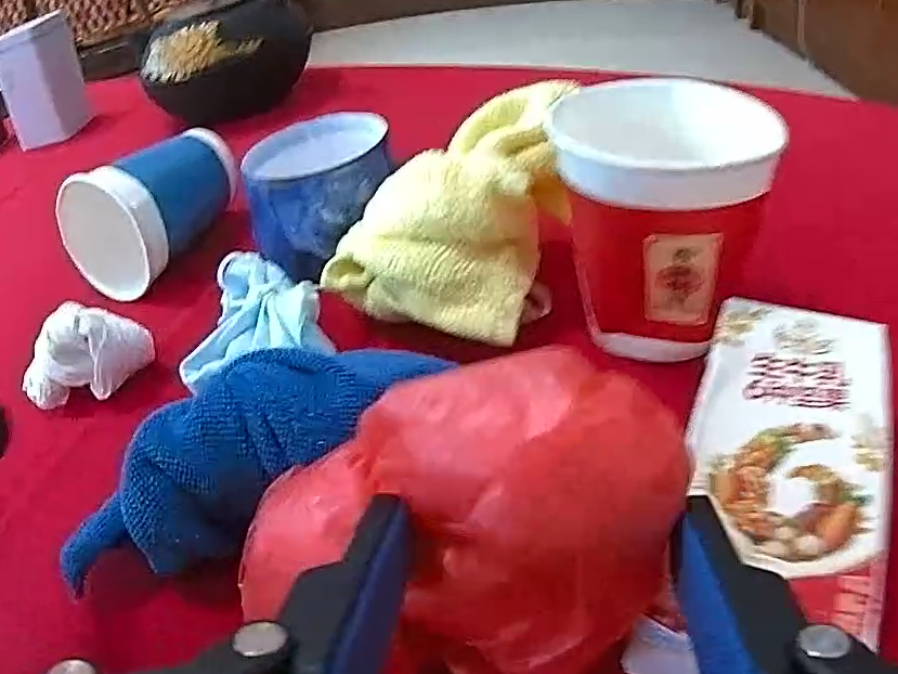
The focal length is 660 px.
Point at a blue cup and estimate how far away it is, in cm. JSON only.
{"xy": [315, 172], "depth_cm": 25.5}
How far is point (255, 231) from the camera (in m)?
0.28
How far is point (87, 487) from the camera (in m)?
0.20
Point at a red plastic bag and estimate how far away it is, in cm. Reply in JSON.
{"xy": [538, 471], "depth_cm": 10.1}
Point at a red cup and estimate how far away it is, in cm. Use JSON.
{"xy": [647, 242], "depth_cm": 19.3}
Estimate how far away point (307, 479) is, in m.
0.14
